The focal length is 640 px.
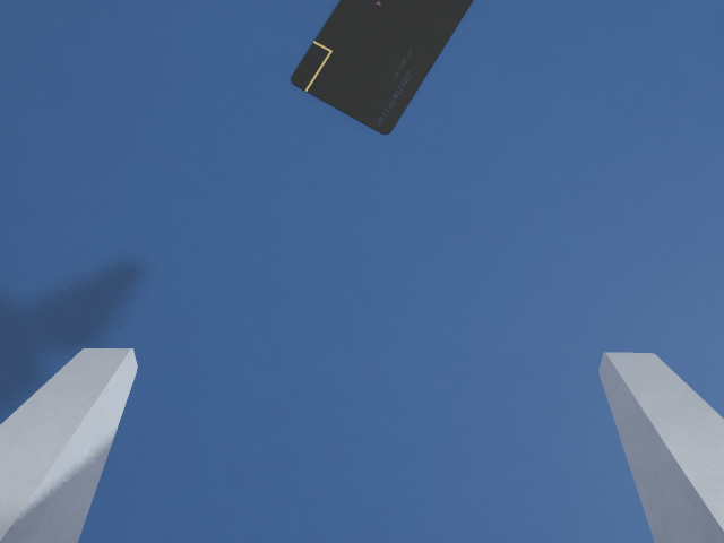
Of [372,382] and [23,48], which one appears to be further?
[23,48]

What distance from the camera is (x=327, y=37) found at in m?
0.298

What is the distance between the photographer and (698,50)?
279 mm

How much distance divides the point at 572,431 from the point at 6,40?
32.2 cm

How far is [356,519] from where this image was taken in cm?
26.6

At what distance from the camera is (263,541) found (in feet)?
0.883

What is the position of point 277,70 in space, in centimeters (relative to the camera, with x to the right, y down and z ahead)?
(-3.9, -9.3, 29.9)

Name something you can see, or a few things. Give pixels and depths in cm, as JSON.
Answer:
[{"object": "card", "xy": [377, 55], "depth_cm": 29.4}]

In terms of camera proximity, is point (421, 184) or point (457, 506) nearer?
point (457, 506)

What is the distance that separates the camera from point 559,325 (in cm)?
26.9

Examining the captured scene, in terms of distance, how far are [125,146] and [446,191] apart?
151 mm

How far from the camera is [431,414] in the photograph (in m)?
0.269

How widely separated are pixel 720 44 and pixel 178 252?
255 mm

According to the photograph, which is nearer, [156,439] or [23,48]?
[156,439]

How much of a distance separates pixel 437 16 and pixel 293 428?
0.195m

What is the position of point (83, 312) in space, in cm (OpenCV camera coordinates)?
(-12.7, 1.9, 29.2)

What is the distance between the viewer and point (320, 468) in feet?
0.889

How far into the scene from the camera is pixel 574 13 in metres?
0.288
